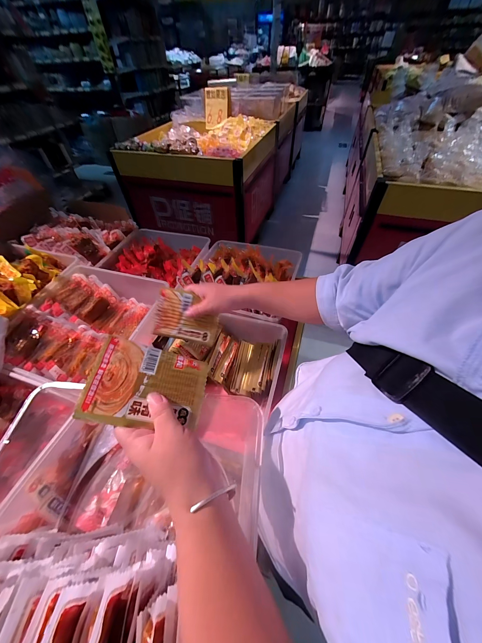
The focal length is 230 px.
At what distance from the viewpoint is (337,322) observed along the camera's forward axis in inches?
14.46

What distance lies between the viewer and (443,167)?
1.193 m

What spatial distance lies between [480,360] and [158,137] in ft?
8.671

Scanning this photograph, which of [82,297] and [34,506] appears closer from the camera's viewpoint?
[34,506]

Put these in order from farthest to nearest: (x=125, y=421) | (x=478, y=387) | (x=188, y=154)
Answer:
(x=188, y=154) > (x=125, y=421) > (x=478, y=387)

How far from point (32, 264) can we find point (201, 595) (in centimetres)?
69.8

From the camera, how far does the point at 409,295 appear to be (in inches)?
7.38

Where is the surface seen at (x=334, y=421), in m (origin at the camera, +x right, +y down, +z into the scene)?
(0.081, 0.086, 0.197)

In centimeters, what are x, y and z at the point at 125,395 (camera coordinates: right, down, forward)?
(-11.3, 7.2, 22.3)

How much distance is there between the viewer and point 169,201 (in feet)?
5.885

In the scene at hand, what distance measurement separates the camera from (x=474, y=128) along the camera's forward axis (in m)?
1.429

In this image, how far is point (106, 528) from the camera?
315 millimetres

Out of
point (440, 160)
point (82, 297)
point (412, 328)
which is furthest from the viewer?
point (440, 160)

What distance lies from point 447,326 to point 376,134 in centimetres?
219.7

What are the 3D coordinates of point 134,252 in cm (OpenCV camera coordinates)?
(-36.6, -23.7, 78.2)

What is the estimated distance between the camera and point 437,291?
0.554ft

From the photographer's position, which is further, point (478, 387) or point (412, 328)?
point (412, 328)

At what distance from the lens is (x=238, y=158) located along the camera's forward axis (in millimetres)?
1476

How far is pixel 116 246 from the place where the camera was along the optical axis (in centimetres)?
77.2

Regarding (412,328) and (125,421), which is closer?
(412,328)

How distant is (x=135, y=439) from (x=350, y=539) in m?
0.175

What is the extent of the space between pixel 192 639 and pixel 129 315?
56.6cm

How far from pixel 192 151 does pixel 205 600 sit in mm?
1939
